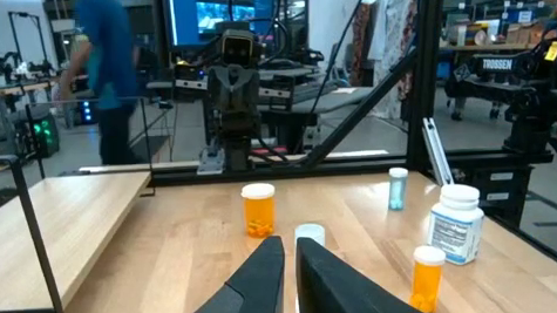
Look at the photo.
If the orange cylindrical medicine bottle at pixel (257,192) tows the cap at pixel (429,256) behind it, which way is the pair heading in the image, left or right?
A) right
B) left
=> B
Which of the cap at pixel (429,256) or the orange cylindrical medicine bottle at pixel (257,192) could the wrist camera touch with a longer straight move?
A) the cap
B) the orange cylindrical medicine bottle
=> B
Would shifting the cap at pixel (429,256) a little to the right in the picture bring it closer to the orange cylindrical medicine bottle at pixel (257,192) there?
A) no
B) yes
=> A
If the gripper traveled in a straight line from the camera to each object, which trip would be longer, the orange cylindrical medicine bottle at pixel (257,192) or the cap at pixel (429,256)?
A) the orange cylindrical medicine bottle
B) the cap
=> A
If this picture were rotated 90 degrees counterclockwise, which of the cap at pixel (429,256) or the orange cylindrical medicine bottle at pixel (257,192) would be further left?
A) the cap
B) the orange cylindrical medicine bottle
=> B
